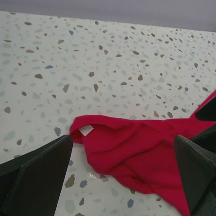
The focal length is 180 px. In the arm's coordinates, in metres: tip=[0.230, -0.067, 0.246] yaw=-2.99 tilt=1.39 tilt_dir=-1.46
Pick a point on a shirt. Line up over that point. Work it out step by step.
Shirt: at (138, 153)
Where the gripper would land: (100, 183)
Error right in the picture ~ 0.071 m
Error up in the picture ~ 0.053 m
Picture right, in the arm's axes = (cos(yaw), sin(yaw)) = (cos(-2.99), sin(-2.99)) = (-0.989, -0.151)
Picture up, in the arm's axes = (-sin(yaw), cos(yaw)) = (0.151, -0.989)
Move = error right * picture right + error up * picture up = 0.071 * (-0.989, -0.151) + 0.053 * (0.151, -0.989) = (-0.062, -0.063) m
New position = tip + move = (0.230, -0.067) + (-0.062, -0.063) = (0.168, -0.130) m
Length of the move = sqrt((-0.062)**2 + (-0.063)**2) = 0.088 m
Lined up before moving (within 0.02 m)? 0.088 >= 0.02, so no
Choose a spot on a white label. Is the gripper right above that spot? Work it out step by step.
White label: at (86, 130)
Where the gripper would land: (100, 183)
Error right in the picture ~ -0.037 m
Error up in the picture ~ 0.095 m
Picture right, in the arm's axes = (cos(yaw), sin(yaw)) = (cos(-2.99), sin(-2.99)) = (-0.989, -0.151)
Picture up, in the arm's axes = (-sin(yaw), cos(yaw)) = (0.151, -0.989)
Move = error right * picture right + error up * picture up = -0.037 * (-0.989, -0.151) + 0.095 * (0.151, -0.989) = (0.051, -0.088) m
New position = tip + move = (0.230, -0.067) + (0.051, -0.088) = (0.281, -0.155) m
Length of the move = sqrt(0.051**2 + (-0.088)**2) = 0.102 m
Lined up (within 0.02 m)? 0.102 >= 0.02, so no
